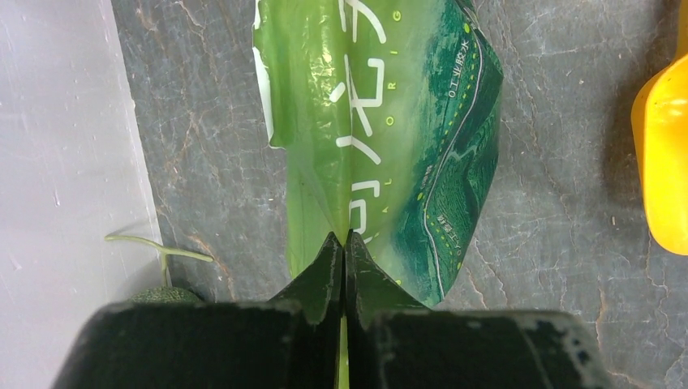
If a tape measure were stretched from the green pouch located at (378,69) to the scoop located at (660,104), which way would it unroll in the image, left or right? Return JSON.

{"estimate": "right"}

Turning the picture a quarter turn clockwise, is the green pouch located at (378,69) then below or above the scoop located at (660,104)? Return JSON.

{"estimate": "above"}

